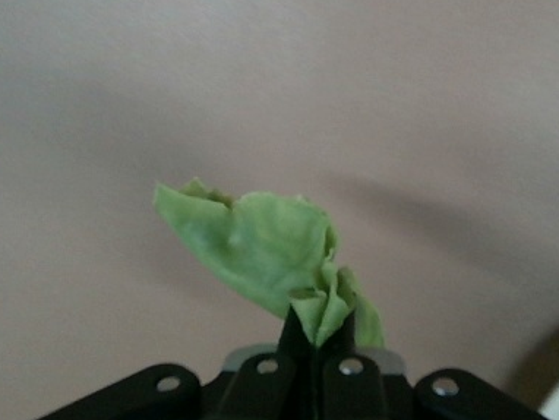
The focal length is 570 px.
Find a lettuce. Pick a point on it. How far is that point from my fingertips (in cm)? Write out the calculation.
Where the fingertips would meet: pixel (323, 340), depth ≈ 16.4 cm
Lettuce: pixel (258, 245), depth ≈ 15.0 cm
Forward = object depth - fingertip depth = 15.0 - 16.4 = -1.4 cm
Right of the fingertips ≈ -1.6 cm
Down from the fingertips ≈ -3.1 cm
Distance = √(forward² + right² + down²) = √((-1.4)² + (-1.6)² + (-3.1)²) = 3.8 cm
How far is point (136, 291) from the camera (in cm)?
33.0
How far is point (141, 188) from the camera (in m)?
0.32
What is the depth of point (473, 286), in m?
0.33
